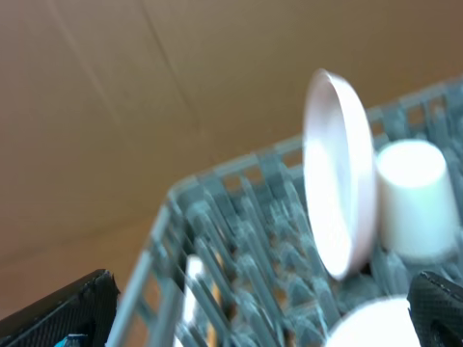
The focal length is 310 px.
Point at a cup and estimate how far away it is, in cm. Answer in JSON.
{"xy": [421, 222], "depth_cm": 26.3}
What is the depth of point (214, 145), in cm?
61.4
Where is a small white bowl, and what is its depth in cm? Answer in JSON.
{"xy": [339, 152], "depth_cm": 32.4}
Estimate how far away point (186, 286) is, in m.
0.368
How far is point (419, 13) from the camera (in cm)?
52.6
